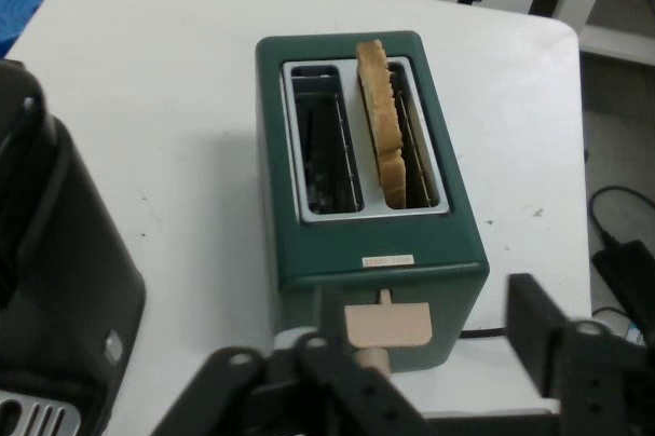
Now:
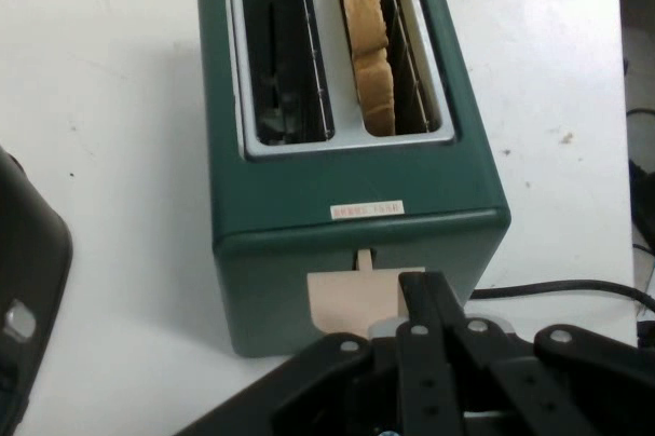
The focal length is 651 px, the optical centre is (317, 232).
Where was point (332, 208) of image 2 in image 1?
[363, 259]
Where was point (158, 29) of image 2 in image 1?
[208, 121]
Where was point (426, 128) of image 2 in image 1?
[428, 204]
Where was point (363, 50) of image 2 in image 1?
[385, 149]
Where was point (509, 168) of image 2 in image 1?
[492, 235]
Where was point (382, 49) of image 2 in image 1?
[398, 149]
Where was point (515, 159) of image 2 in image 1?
[496, 228]
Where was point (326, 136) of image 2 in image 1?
[356, 208]
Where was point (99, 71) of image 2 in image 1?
[162, 153]
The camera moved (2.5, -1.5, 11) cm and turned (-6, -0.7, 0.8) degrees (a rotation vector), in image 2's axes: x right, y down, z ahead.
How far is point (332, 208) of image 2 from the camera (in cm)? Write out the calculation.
Match in image 1: (363, 259)
Lens distortion: small
Without the rotation = (363, 259) rotated by (6, 0.7, -0.8) degrees = (371, 190)
Disparity in x = 371 - 332 = 39 px
Pixels from centre = 371 - 317 = 54 px
Depth = (focal length * move right - pixels from centre * move ahead) / disparity = (651 * 2.5 - 54 * 11) / 39 = (1627.5 - 594) / 39 = 1033.5 / 39 = 26.5 cm
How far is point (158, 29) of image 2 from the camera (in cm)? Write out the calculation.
Match in image 1: (208, 121)
Lens distortion: small
Without the rotation = (208, 121) rotated by (6, 0.7, -0.8) degrees = (212, 51)
Disparity in x = 212 - 158 = 54 px
Pixels from centre = 212 - 317 = -105 px
Depth = (focal length * move right - pixels from centre * move ahead) / disparity = (651 * 2.5 - (-105) * 11) / 54 = (1627.5 - (-1155)) / 54 = 2782.5 / 54 = 51.5 cm
